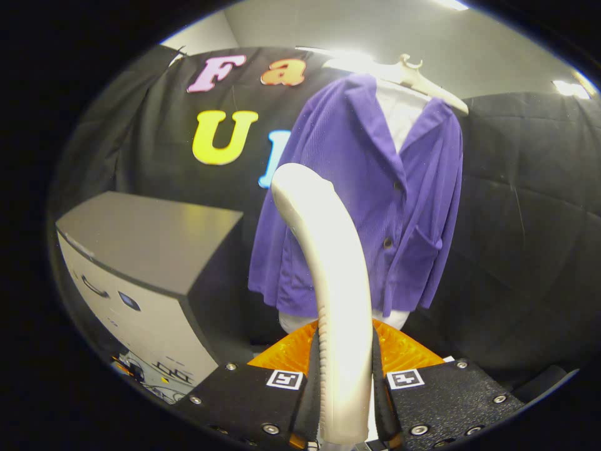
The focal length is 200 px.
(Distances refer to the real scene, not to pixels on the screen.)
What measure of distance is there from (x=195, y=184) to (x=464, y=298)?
1.09 m

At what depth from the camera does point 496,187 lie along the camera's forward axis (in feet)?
1.23

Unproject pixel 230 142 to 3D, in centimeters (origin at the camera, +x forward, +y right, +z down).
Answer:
(74.7, -30.3, -38.2)

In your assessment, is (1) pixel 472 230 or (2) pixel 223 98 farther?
(2) pixel 223 98

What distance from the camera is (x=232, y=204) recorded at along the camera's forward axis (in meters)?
0.81

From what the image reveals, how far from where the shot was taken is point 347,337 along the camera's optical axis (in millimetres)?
89

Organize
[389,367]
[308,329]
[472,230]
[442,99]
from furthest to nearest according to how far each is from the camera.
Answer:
[472,230]
[442,99]
[308,329]
[389,367]

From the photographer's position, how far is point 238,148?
0.76 meters

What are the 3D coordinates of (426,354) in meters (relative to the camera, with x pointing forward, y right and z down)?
(0.068, 0.058, 0.075)

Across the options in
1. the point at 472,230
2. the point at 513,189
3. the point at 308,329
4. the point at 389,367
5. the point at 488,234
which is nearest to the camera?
the point at 389,367

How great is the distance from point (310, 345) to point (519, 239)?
0.57 metres

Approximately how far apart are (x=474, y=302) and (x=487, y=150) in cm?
55.7

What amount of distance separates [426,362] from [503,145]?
683mm

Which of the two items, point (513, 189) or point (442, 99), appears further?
point (513, 189)

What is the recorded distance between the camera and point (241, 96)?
27.13 inches

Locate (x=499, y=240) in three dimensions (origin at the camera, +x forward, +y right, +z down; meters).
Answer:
(0.358, 0.527, 0.042)

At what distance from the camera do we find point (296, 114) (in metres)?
0.74

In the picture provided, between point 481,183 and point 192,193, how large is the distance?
3.489ft

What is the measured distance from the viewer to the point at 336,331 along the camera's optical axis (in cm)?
9.3

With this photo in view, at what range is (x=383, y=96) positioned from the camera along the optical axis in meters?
0.27

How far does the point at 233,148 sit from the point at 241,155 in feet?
0.16

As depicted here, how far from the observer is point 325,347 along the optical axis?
90mm

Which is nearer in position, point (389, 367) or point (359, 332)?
point (389, 367)
